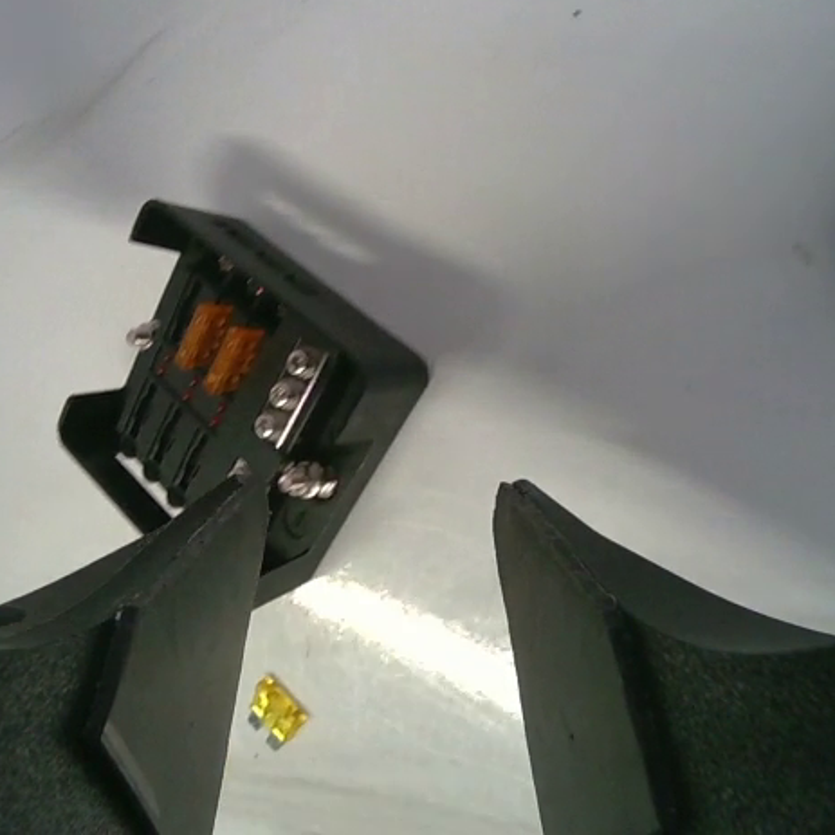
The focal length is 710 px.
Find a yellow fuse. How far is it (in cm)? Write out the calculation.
Position in the image: (276, 709)
Endpoints: (254, 694), (295, 735)
Apparent span = √((295 - 254)² + (735 - 694)²) = 58 px
Physical span ≈ 1.9 cm
Depth = focal length · physical span / apparent span = 710 · 1.9 / 58 = 23.3 cm
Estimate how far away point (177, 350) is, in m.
0.197
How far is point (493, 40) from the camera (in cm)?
17.3
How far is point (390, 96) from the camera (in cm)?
18.9
